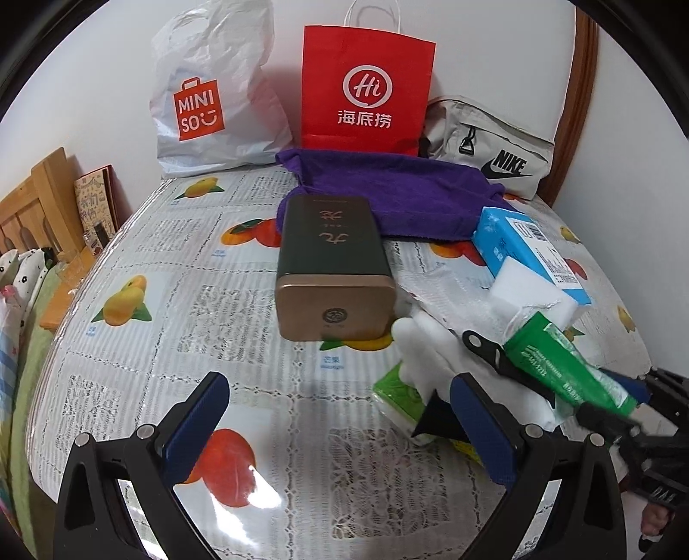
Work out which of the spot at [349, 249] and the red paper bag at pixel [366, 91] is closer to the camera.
The spot at [349, 249]
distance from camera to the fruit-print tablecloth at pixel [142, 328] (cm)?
18.9 centimeters
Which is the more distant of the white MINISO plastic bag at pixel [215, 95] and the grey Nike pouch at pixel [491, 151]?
The grey Nike pouch
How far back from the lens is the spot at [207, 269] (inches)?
9.6 inches
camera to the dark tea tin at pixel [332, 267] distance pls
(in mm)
171 millimeters
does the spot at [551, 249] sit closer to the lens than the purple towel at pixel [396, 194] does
Yes
